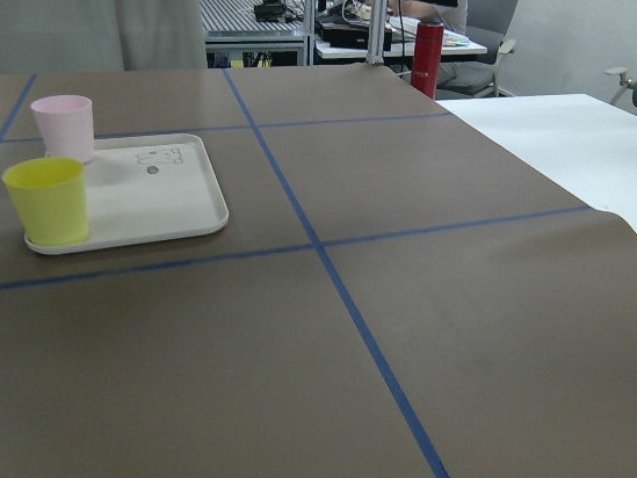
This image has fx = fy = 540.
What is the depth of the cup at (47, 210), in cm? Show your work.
Real size ≈ 9.8 cm
Endpoints: (41, 157), (51, 245)
Apparent size = √((51 − 41)² + (245 − 157)²) = 89 px
Distance from the camera = focal length × real size / apparent size = 540 × 9.8 / 89 = 59.5 cm
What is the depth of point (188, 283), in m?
0.553
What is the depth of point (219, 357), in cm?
46.4
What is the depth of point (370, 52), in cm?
137.9
